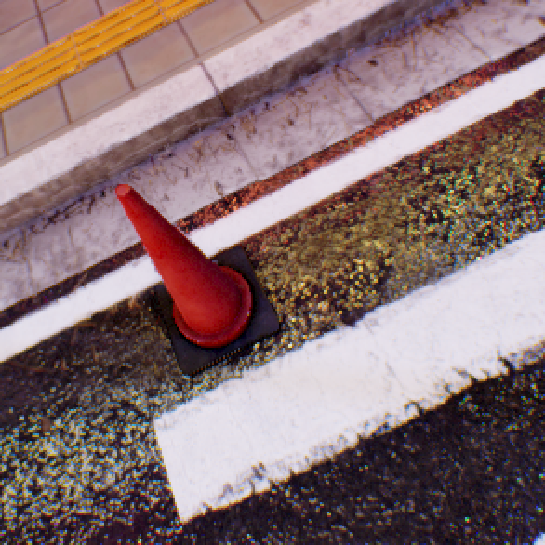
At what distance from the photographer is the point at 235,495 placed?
2.06 m

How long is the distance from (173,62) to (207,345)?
1344mm

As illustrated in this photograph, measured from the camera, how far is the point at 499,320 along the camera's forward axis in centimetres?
210

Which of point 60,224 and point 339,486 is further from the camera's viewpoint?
point 60,224

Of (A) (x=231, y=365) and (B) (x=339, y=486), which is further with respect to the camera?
(A) (x=231, y=365)

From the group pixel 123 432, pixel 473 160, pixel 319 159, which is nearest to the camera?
pixel 123 432

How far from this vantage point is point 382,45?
2.68 m

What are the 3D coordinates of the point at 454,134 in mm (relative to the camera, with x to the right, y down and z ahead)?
(710, -563, 2424)

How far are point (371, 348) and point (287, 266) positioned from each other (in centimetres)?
43

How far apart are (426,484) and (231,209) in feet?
3.92

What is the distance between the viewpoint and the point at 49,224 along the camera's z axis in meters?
2.68

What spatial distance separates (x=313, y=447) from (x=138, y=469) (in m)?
0.60

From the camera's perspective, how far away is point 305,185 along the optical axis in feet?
8.14

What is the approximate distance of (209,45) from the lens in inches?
105

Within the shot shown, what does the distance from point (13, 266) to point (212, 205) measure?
0.96 meters

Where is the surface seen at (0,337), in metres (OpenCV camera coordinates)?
(-1.17, 0.27, 2.50)

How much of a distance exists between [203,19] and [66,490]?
212cm

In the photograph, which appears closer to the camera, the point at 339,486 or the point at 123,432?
the point at 339,486

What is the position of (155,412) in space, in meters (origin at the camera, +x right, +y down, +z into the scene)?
(-0.43, 0.48, 2.22)

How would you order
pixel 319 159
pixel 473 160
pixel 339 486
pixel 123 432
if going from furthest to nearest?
pixel 319 159, pixel 473 160, pixel 123 432, pixel 339 486

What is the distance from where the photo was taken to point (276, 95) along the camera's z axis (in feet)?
8.82

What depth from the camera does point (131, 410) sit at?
2.25m

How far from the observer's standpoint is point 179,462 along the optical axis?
213cm
